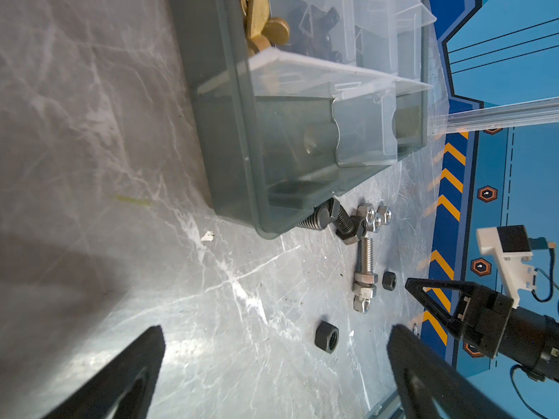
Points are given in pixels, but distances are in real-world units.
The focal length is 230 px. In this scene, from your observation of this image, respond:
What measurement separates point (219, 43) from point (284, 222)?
2.90 inches

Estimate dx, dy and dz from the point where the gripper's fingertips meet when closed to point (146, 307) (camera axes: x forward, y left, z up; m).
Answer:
(0.020, 0.064, 0.004)

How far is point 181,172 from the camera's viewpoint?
4.82 inches

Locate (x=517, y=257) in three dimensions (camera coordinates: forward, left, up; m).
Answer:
(0.283, -0.285, -0.054)

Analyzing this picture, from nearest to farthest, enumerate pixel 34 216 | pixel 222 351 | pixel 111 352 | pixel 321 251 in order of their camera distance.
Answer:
pixel 34 216 → pixel 111 352 → pixel 222 351 → pixel 321 251

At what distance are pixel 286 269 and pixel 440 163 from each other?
0.674 meters

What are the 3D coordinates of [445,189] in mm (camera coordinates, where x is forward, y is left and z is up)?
(727, -514, 59)

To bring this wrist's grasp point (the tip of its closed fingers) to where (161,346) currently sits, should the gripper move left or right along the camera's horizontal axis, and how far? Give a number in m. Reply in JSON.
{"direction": "left", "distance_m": 0.046}

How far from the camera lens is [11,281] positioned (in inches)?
3.20

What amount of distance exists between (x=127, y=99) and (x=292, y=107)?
11.3 cm

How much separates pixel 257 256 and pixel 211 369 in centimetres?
7.0

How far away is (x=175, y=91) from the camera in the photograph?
0.382ft

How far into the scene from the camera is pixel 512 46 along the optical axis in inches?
19.83

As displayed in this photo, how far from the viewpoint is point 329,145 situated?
22.2 cm

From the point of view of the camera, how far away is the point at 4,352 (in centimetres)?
8.2

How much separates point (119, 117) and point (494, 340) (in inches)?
14.88

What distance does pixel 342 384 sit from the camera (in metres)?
0.290

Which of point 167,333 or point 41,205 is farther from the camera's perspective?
point 167,333

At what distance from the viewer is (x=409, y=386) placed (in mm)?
89

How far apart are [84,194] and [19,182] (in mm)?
18

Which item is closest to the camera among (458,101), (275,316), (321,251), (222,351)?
(222,351)

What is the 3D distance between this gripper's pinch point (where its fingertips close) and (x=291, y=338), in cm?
12.4

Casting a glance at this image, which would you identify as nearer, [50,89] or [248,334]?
[50,89]

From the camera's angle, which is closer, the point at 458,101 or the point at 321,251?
the point at 321,251

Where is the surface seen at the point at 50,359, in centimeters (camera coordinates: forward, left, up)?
(9.1, 8.8, -5.4)

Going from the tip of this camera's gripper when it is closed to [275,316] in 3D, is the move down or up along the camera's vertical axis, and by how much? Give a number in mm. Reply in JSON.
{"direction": "down", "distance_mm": 30}

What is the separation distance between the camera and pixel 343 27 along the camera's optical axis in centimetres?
12.7
